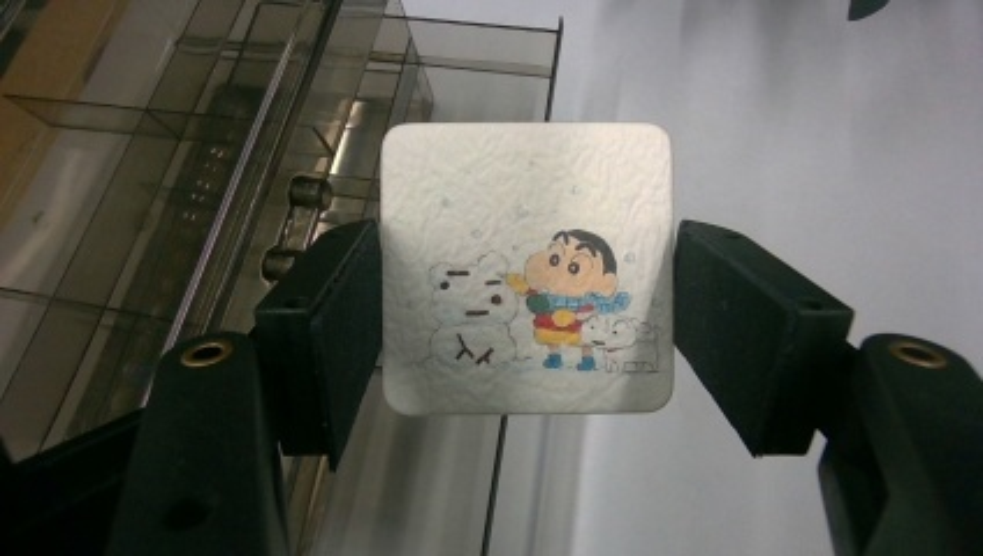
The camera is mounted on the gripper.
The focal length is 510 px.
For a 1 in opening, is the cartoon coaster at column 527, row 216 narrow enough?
No.
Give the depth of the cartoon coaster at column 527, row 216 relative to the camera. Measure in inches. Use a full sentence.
Relative to the camera, the cartoon coaster at column 527, row 216 sits at a depth of 4 in.
